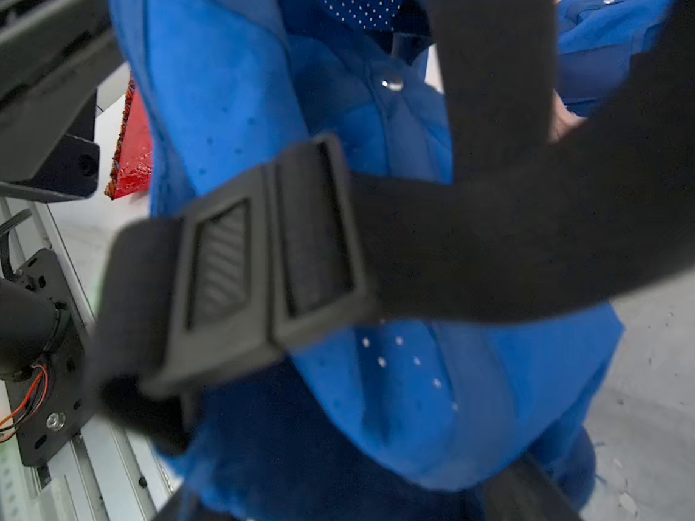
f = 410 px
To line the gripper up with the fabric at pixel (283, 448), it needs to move 1.3 cm left.
